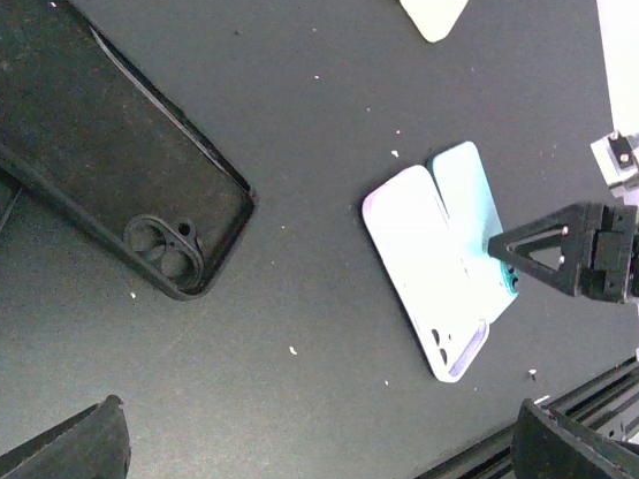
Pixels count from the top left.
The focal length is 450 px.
Distance from the fingertips to the black case @ x=44, y=96: seventeen centimetres.
The approach-axis offset between the TCP and the phone @ x=404, y=217 is twenty-four centimetres.
Measured against the claw, the phone @ x=404, y=217 lies right.
